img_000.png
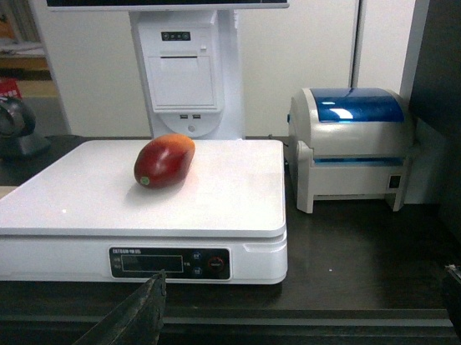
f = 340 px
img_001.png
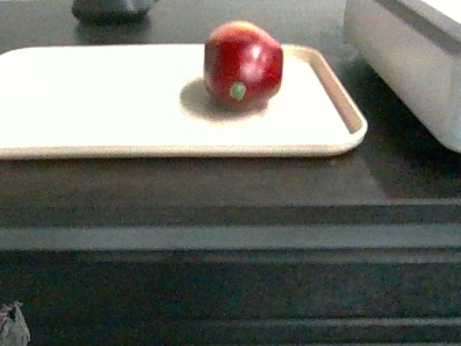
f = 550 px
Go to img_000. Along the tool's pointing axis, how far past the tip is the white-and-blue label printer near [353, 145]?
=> 392mm
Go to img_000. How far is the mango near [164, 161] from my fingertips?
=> 340mm
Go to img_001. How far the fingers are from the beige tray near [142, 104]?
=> 363mm
